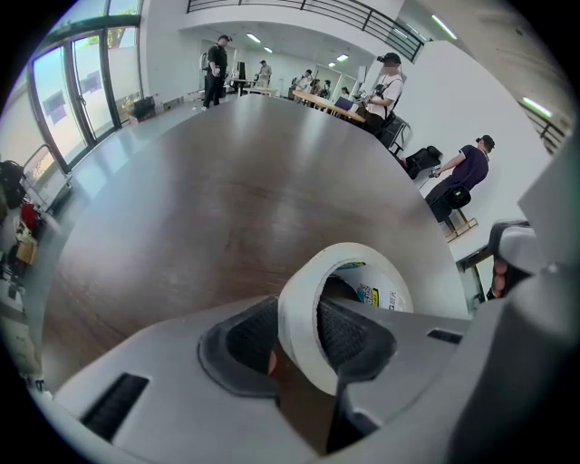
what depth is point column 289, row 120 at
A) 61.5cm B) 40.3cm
B) 40.3cm
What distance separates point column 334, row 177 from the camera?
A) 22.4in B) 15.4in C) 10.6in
C) 10.6in
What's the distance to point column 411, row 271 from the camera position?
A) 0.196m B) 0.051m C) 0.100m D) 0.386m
A) 0.196m
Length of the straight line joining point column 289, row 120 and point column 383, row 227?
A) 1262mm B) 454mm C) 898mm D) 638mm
B) 454mm
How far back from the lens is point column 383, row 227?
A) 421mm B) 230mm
B) 230mm
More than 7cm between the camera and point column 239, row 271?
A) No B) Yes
B) Yes
